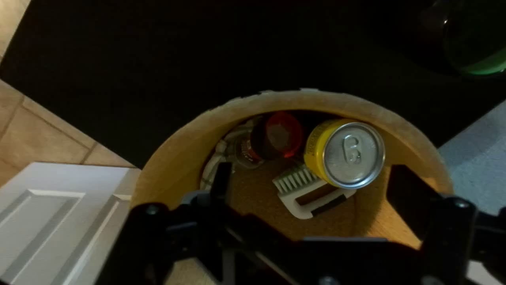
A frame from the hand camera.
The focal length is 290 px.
Operator: Across, is the can at (x=345, y=145) bigger than 100 millimetres?
Robot: No
Operator: how far away is the can at (x=345, y=145) from the camera in this shot
Report lengths in mm. No need to be exact. Leave out the unit.
Robot: 228
